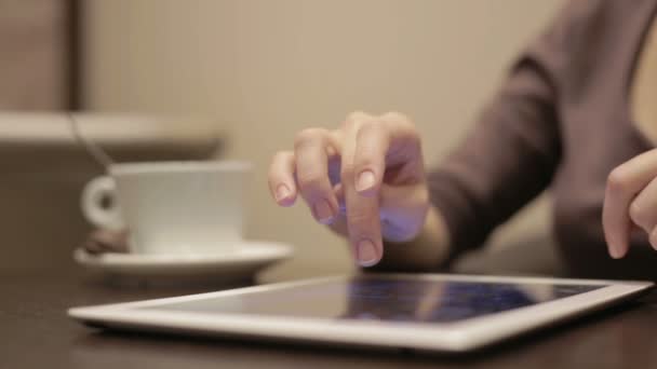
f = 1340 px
The actual length of the white saucer is close to 5.7 inches.
From one end to the other, the white ceramic cup is roughly 4.5 inches.
The tablet lies at roughly 25.5 inches from the camera.
